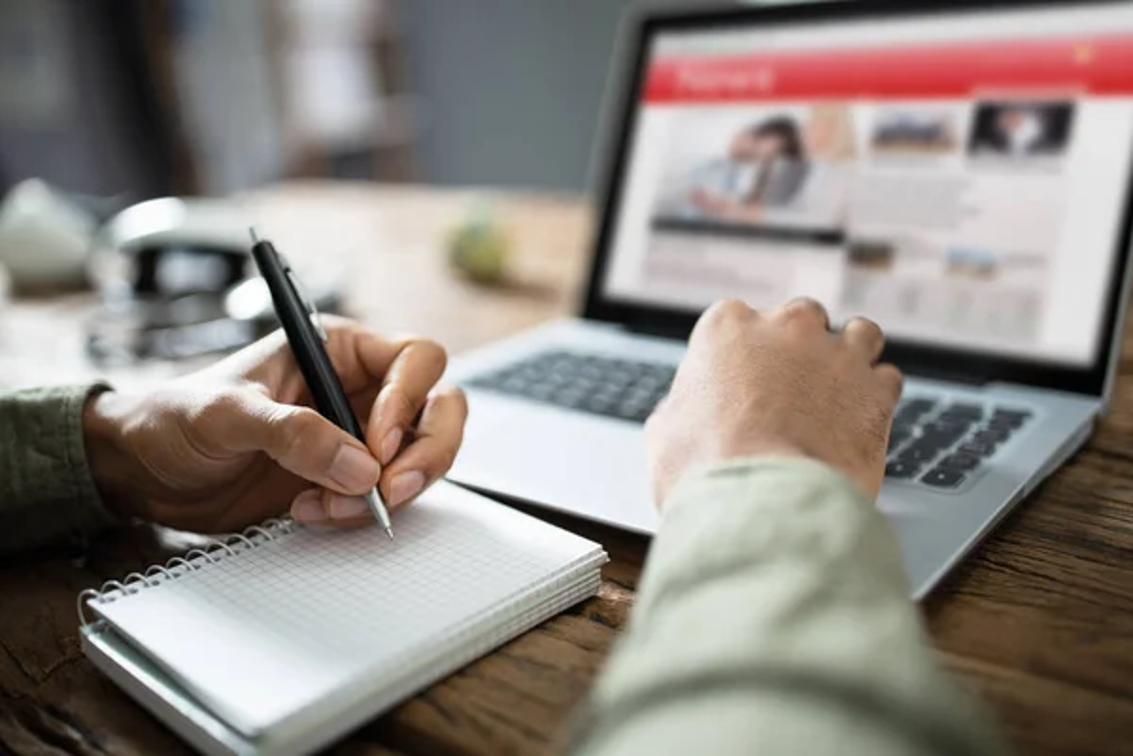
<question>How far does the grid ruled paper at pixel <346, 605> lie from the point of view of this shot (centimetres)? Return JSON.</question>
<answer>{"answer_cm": 49.2}</answer>
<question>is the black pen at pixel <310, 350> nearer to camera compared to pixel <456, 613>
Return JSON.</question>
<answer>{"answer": false}</answer>
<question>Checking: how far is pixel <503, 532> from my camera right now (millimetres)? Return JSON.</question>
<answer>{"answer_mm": 535}</answer>
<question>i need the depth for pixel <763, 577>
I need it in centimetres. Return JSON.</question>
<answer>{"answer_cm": 42.8}</answer>
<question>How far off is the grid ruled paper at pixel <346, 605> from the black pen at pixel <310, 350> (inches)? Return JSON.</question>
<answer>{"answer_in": 4.5}</answer>
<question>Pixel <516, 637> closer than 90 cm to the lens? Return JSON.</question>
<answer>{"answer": true}</answer>
